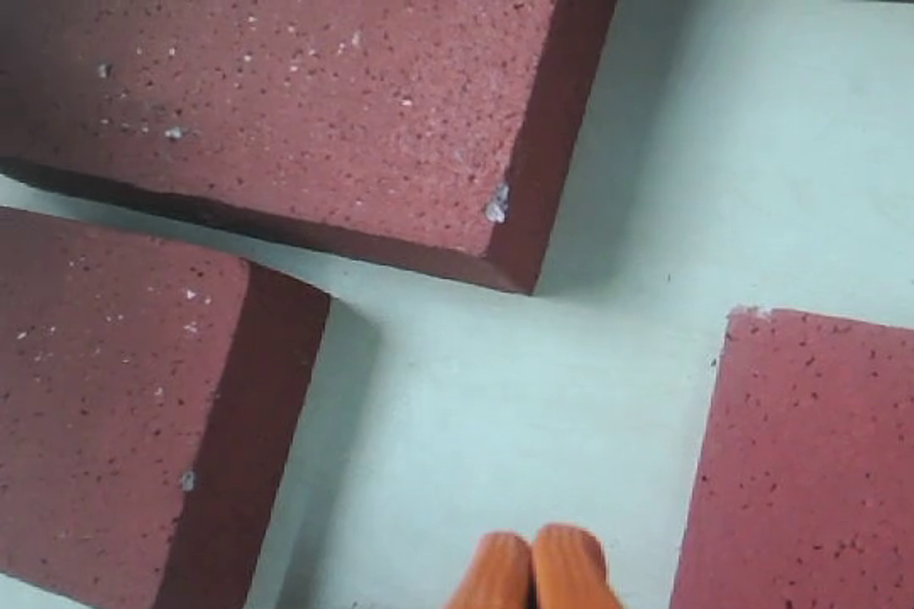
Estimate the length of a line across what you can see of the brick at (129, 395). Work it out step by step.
True size ≈ 11.8 cm
Opposite edges: (79, 599), (168, 242)
Size in the image = √((168 - 79)² + (599 - 242)²) = 368 px
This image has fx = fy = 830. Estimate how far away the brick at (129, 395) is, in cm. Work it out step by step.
Depth = focal length × true size / size in the image = 830 × 11.8 / 368 = 26.6 cm
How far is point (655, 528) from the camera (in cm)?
26.9
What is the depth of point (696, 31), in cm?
29.3
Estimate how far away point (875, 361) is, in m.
0.211
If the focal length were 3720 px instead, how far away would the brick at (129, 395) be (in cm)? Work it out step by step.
Depth = focal length × true size / size in the image = 3720 × 11.8 / 368 = 119.3 cm
